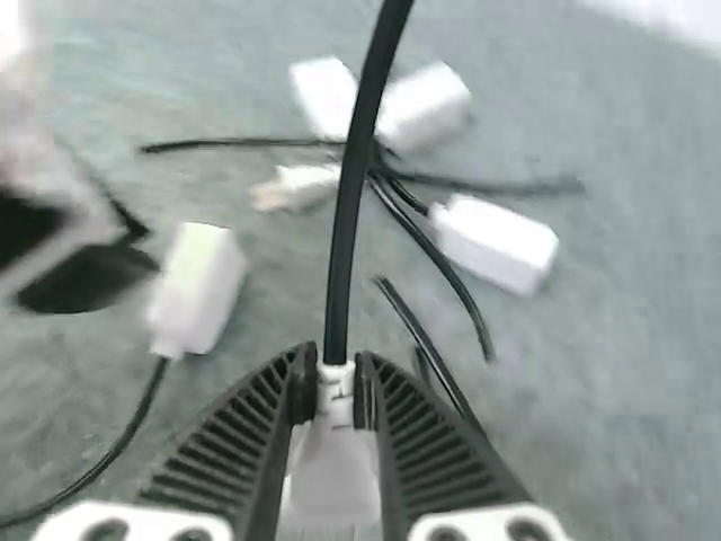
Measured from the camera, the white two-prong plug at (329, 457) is 5in away.
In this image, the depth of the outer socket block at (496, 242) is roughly 9in.
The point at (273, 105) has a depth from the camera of 12in.
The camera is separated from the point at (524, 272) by 10in.
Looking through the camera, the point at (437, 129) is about 12in away.
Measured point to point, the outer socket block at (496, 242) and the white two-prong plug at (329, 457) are 6in apart.
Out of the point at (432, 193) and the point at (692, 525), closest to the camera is the point at (692, 525).
